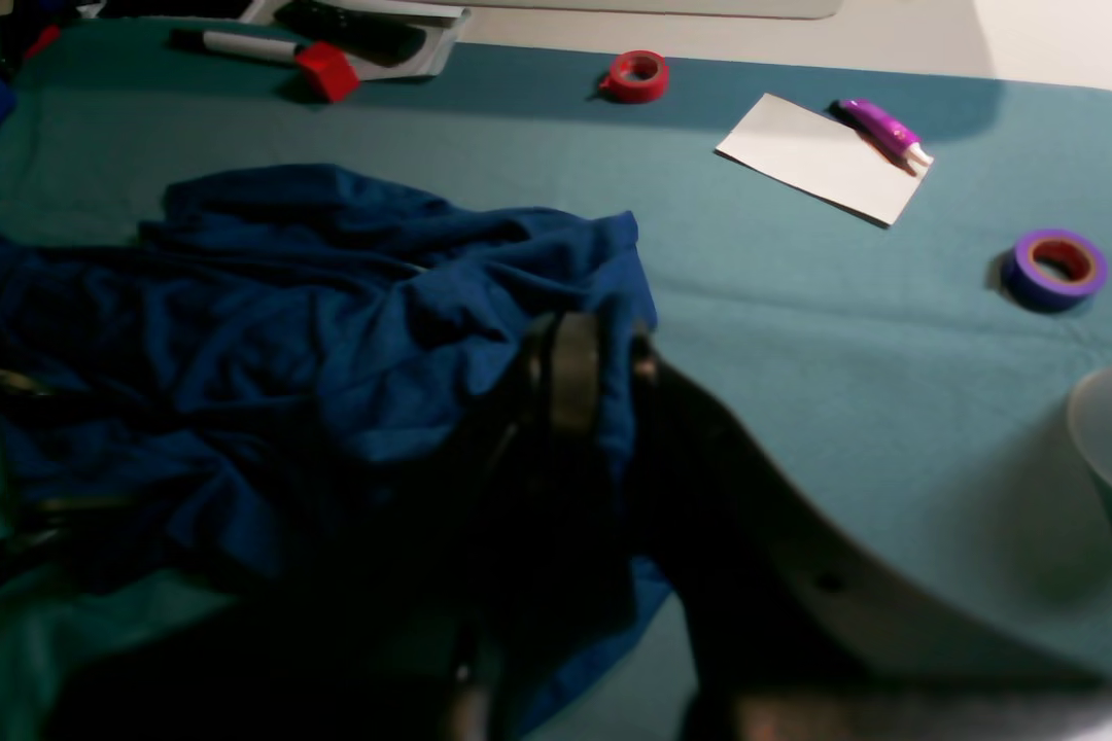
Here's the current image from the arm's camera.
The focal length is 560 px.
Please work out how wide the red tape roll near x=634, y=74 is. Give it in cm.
5.0cm
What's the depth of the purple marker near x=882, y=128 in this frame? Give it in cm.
40.1cm
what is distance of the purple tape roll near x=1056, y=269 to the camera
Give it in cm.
34.3cm
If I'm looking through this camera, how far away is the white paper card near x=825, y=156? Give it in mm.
404mm
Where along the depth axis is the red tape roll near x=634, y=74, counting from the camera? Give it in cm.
45.5cm
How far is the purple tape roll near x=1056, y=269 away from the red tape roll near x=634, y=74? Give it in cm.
32.8cm
